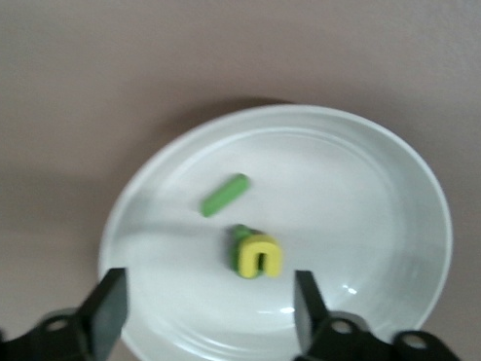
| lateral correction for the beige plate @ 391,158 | right |
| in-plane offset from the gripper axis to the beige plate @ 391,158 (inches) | right 3.7; up 2.0 |
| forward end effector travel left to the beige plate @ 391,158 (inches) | 1.8 |
